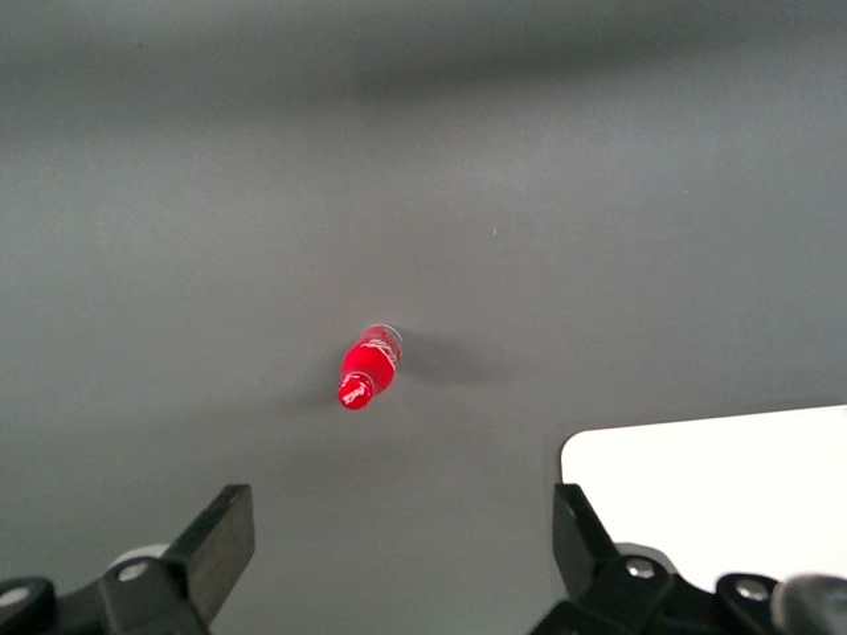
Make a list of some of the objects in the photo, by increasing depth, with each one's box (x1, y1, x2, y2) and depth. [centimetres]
- red bottle: [337, 324, 401, 410]; 45.0 cm
- white board: [561, 406, 847, 591]; 62.2 cm

